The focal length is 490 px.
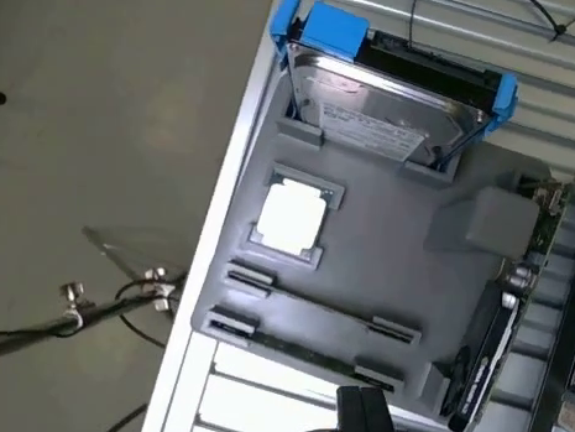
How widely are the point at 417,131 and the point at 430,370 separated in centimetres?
18.3

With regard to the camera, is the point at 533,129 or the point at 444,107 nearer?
the point at 444,107

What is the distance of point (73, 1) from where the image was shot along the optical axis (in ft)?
4.263

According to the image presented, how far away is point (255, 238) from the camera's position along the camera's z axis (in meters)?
0.357

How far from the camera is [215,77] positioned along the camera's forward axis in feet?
4.092

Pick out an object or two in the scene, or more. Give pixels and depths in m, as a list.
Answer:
- upright expansion card [491,344]: 0.275 m
- blue caddy [393,104]: 0.234 m
- white-topped processor [291,218]: 0.351 m
- long narrow groove [317,305]: 0.343 m

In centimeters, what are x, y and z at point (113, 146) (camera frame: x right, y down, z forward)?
(-43.6, -17.4, 125.8)

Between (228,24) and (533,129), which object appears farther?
(228,24)

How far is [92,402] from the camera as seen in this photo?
1213 mm

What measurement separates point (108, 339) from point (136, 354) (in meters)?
0.080

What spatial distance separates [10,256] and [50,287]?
0.130 m

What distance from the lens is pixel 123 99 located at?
4.152 feet

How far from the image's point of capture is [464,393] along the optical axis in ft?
0.915

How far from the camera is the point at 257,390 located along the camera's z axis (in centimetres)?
36.7

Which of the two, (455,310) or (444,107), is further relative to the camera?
(455,310)

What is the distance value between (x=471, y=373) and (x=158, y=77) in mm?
1161

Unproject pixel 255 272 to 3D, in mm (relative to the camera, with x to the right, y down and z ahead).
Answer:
(-22, 40, 342)

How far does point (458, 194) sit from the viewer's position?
1.167 ft
